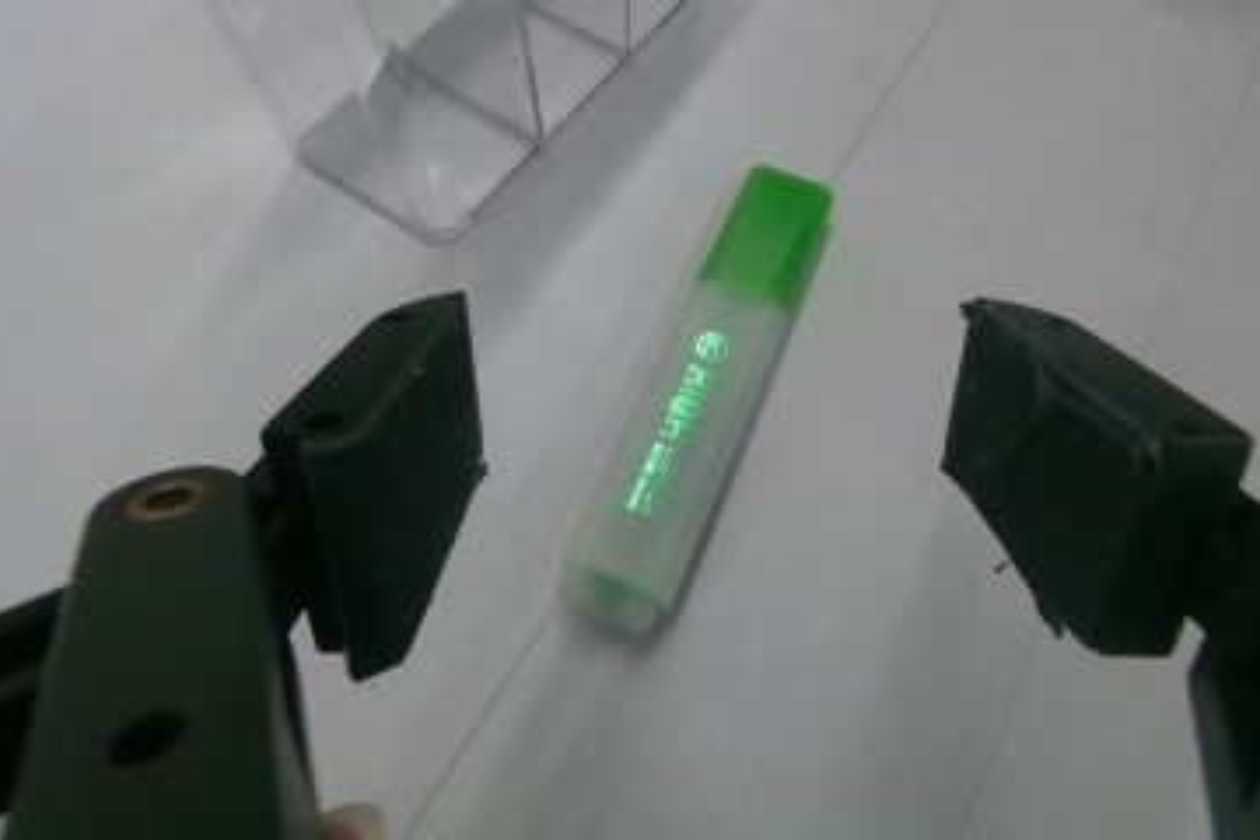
Prompt: Tell me the width of the green pen in the real world.
Response: My estimate is 1.0 in.

Prompt: What's the range from the camera to the green pen?
Response: Approximately 6.6 in.

